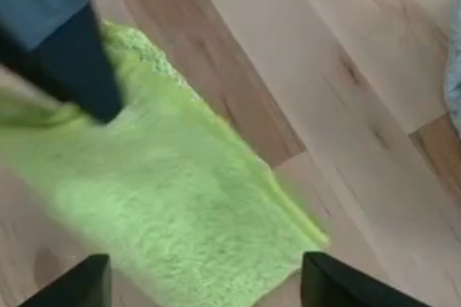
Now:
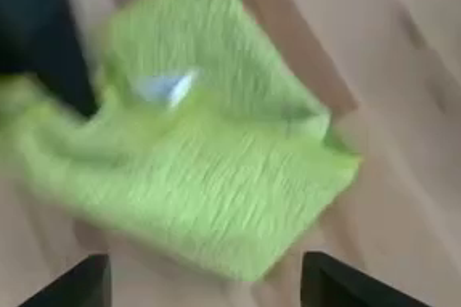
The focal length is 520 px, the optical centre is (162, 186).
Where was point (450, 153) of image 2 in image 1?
[393, 189]
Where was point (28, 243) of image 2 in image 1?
out of view
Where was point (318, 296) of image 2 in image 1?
on the gripper
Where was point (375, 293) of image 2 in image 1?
on the gripper
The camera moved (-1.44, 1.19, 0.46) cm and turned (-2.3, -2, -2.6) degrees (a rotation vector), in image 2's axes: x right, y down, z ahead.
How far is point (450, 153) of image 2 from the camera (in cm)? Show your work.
In image 1: (393, 189)
Lens distortion: small
With the camera's turn undone = (393, 189) rotated by (2.3, 2, 2.6) degrees = (415, 179)
Shift in x = 415 - 450 = -35 px
Pixels from centre = 415 - 162 = 253 px
Depth = (focal length × move right - pixels from centre × move ahead) / shift = (520 × (-1.44) - 253 × 0.46) / (-35) = (-748.8 - 116.38) / (-35) = -865.18 / (-35) = 24.7 cm
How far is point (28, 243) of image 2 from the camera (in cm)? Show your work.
In image 1: out of view, so can't triangulate
Depth ≈ 29.3 cm
